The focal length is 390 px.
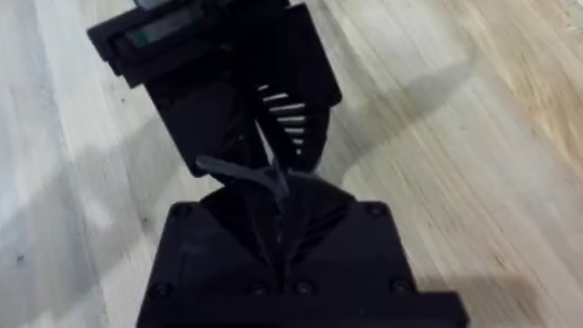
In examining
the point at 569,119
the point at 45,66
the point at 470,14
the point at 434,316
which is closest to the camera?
the point at 434,316

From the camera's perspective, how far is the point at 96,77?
1.236 feet

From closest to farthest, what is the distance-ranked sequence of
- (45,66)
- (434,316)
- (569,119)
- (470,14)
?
1. (434,316)
2. (569,119)
3. (470,14)
4. (45,66)

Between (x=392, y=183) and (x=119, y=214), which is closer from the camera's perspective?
(x=392, y=183)

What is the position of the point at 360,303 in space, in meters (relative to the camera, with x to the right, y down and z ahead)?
(0.019, 0.039, 0.113)

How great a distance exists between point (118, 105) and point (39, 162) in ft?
0.291

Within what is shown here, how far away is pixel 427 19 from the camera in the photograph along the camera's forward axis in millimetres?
349

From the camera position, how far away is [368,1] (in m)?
0.363

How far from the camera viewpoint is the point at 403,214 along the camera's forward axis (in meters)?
0.302

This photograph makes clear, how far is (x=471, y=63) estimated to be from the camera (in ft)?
1.088

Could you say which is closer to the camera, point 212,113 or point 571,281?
point 212,113

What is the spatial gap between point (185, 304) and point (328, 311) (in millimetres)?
41

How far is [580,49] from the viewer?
32.4cm

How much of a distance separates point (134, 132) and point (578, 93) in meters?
0.368

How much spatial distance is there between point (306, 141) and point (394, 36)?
189 millimetres

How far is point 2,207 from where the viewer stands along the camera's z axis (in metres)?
0.347

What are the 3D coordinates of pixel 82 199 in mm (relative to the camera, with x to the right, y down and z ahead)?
(-183, 31, 340)

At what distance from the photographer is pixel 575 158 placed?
0.981 feet

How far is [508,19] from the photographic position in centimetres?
33.9

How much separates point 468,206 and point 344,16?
0.197 meters

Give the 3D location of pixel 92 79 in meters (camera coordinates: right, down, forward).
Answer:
(-0.195, -0.083, 0.376)

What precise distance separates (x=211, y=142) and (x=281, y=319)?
0.101 m

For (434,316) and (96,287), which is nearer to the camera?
(434,316)
